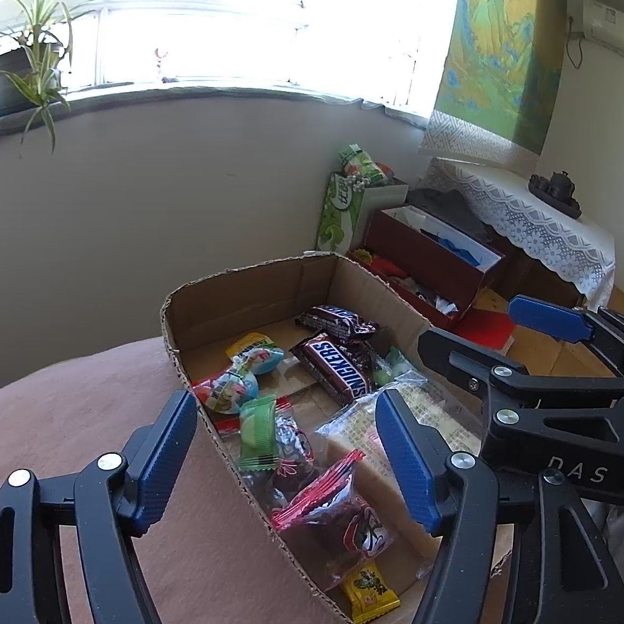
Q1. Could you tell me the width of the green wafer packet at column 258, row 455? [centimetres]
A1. 2.1 cm

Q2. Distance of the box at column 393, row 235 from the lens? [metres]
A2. 0.747 m

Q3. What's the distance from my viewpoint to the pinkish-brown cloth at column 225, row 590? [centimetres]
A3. 13.5 cm

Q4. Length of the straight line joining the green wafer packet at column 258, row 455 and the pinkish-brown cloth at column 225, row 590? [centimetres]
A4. 8.7 cm

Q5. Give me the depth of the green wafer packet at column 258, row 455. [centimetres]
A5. 17.4 cm

